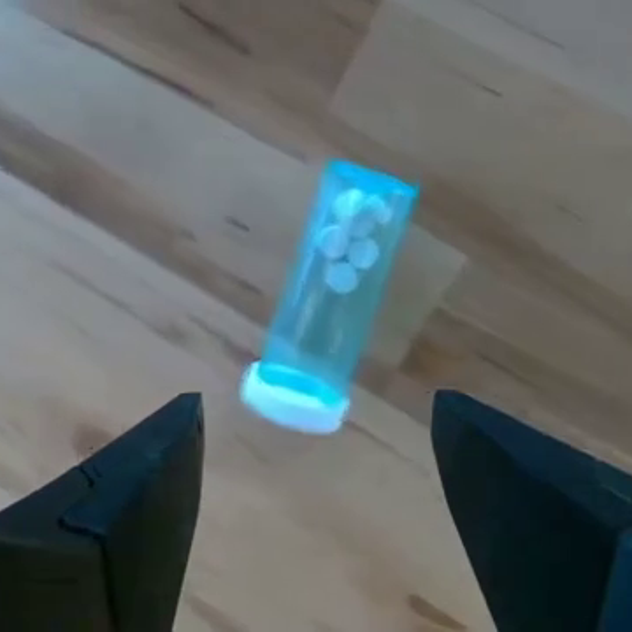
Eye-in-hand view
Q: I need the approach-axis distance from the fingertips to the bottle located at (302, 374). Round it. Tell me briefly.
A: Roughly 4 centimeters.
